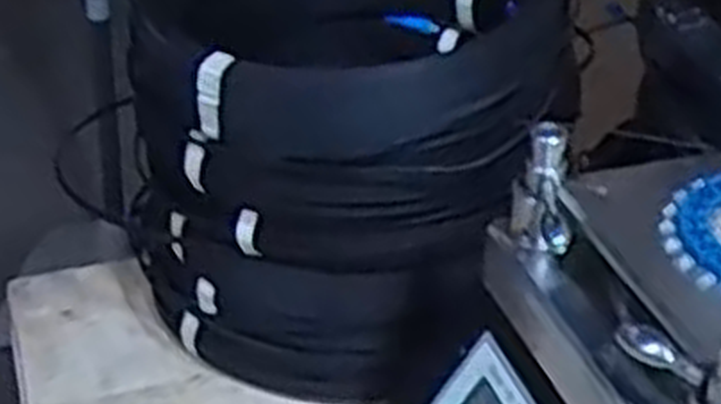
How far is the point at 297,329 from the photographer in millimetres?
863

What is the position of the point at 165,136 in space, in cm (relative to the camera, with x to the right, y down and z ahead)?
(-14.2, -4.8, 88.1)

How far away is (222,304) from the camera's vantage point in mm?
876

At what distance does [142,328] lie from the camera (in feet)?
3.159

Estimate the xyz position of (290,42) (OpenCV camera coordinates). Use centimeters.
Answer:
(-5.8, -13.4, 101.3)

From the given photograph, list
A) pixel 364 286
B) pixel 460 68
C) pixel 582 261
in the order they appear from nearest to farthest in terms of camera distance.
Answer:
pixel 582 261, pixel 460 68, pixel 364 286

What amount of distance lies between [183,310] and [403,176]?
0.224 m

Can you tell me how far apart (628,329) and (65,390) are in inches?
19.99

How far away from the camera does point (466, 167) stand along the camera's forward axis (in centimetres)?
77.0

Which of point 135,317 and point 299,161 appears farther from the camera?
point 135,317

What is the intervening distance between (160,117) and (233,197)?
0.330 ft

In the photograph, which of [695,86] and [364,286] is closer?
[364,286]

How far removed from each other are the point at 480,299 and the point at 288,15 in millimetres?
322

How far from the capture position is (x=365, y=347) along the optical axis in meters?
0.860

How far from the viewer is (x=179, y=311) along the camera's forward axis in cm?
90.6

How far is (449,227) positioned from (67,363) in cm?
34.1

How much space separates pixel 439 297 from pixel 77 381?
0.295 m

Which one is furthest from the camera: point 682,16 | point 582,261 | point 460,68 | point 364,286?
point 682,16

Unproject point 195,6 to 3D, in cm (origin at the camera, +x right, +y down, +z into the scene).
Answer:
(-13.2, -15.7, 96.4)

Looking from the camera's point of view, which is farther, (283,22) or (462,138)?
(283,22)

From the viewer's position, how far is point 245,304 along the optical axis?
0.862 metres

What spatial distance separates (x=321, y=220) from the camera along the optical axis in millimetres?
802

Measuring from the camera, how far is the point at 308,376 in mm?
884
